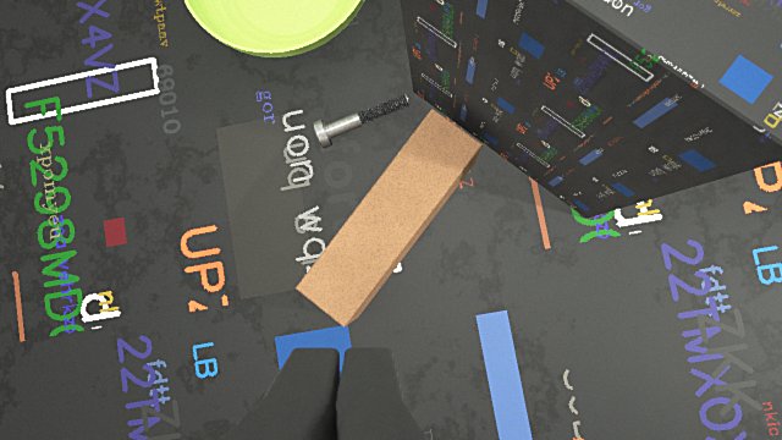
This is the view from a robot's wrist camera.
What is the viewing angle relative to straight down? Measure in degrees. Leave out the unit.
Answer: 7
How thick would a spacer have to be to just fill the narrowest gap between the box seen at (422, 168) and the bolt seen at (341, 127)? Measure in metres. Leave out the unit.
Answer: 0.022
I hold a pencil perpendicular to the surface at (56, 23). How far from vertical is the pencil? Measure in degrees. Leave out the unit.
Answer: 0
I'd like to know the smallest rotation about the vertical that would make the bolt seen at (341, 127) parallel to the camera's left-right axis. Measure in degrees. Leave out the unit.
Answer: 21
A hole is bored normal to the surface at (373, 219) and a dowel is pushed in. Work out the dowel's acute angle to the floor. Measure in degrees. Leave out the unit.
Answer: 90
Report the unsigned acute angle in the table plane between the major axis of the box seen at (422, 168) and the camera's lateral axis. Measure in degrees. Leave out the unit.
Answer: 53
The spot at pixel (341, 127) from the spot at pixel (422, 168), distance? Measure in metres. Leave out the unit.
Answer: 0.077
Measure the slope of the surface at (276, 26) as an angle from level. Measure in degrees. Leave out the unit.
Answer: 1
